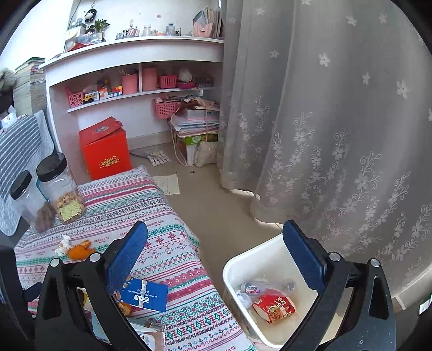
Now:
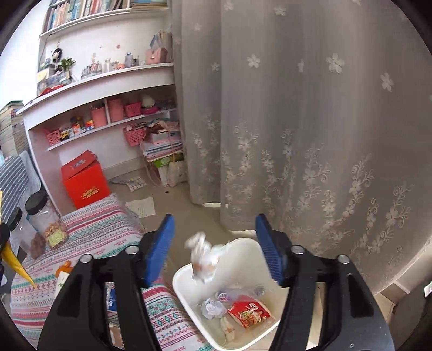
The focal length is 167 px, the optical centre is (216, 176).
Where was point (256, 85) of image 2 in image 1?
[322, 83]
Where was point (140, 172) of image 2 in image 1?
[164, 147]
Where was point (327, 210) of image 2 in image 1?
[368, 215]
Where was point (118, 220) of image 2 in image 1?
[152, 197]
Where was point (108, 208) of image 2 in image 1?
[138, 182]
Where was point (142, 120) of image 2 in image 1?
[175, 94]
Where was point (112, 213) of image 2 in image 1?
[143, 188]
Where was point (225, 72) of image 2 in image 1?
[293, 62]
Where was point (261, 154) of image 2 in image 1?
[312, 150]
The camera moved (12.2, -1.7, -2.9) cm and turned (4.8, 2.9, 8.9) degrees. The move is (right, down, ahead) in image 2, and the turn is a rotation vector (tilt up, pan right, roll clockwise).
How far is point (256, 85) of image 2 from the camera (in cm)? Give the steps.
In image 1: (322, 83)
Lens distortion: too large to triangulate
Depth by eye ~ 39.6 cm
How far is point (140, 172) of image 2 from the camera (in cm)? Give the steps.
In image 1: (164, 147)
Lens distortion: too large to triangulate
Depth by eye ~ 122.9 cm
